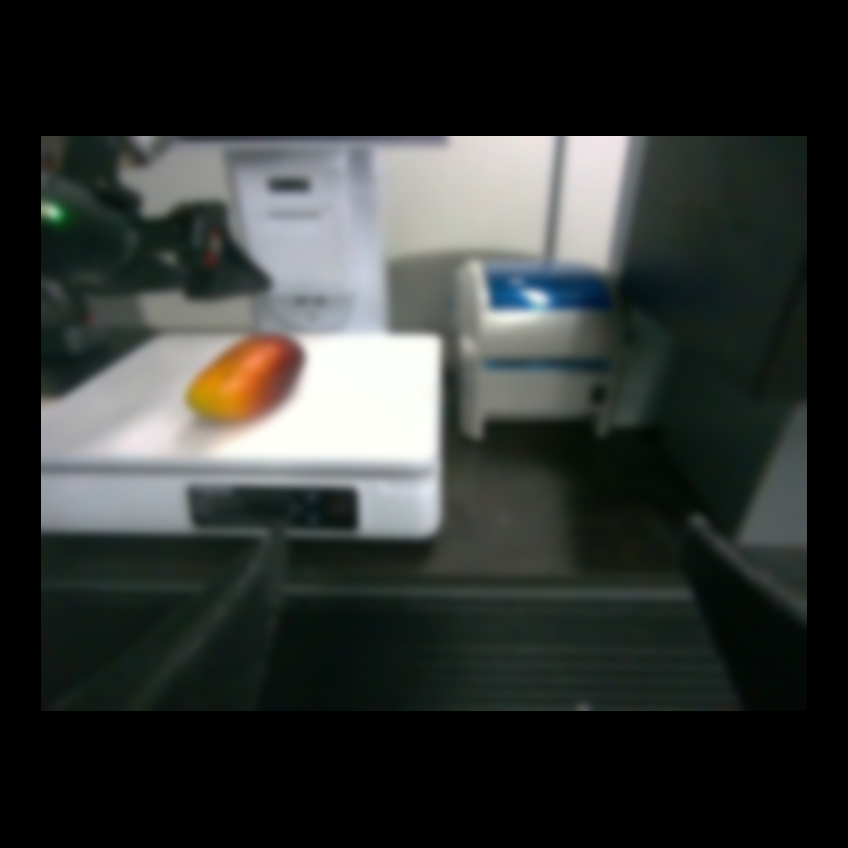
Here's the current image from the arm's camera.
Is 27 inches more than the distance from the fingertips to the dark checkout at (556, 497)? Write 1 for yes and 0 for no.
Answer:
1
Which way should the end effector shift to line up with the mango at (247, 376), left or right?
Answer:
Left
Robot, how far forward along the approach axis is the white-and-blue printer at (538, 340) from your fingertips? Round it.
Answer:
16 inches
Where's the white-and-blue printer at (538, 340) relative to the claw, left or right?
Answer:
Right
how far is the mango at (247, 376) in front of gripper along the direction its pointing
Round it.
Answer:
11 inches
